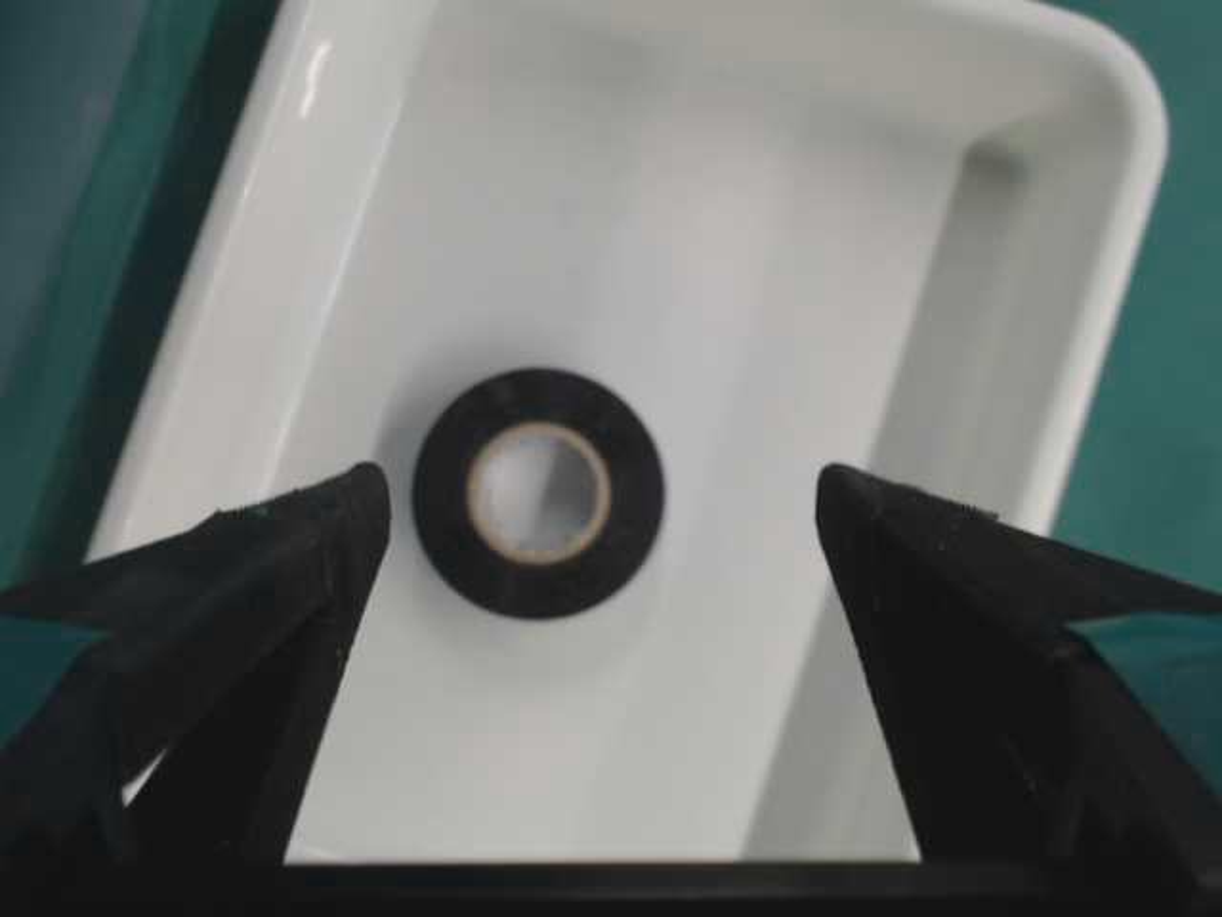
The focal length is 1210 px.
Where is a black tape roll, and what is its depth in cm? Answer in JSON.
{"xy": [510, 587], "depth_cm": 32.1}
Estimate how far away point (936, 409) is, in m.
0.339
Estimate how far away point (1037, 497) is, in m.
0.297
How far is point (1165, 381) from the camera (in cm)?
33.8
